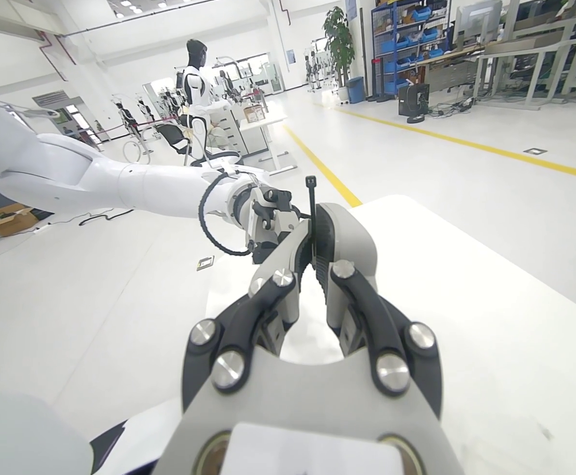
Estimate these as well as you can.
Tell me the distance between the spot at pixel (431, 39) and the spot at pixel (142, 396). I need it in feet. Return JSON. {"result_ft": 18.7}
Tell me the distance from the viewpoint to the spot at pixel (279, 146). I need it in feet. Return JSON. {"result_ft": 12.0}
Between the spot at pixel (142, 396) and the spot at pixel (431, 39), which is nearer the lens? Return JSON. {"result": "spot at pixel (142, 396)"}
